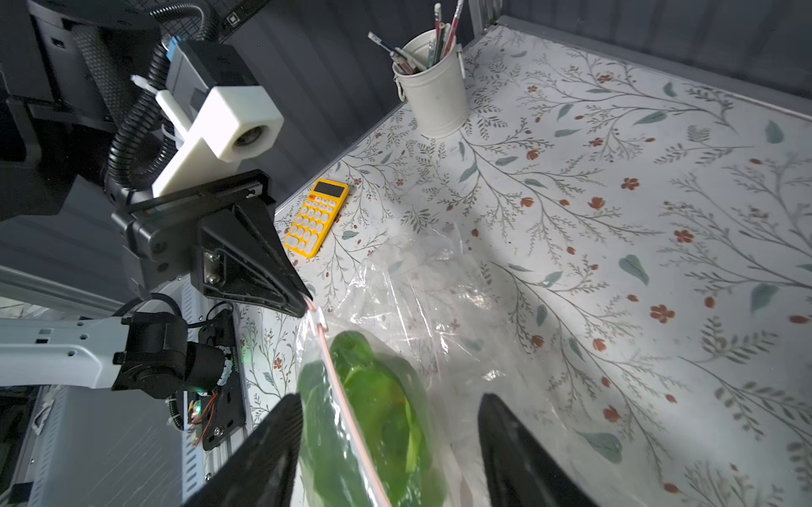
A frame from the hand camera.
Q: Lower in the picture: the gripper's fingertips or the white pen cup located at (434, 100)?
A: The gripper's fingertips.
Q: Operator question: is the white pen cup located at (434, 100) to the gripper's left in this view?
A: No.
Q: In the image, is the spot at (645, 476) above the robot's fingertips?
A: No.
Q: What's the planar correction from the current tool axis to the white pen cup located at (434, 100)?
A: Right by 5.7cm, up by 8.3cm.
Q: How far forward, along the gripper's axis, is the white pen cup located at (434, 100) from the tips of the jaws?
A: Roughly 41.1cm.
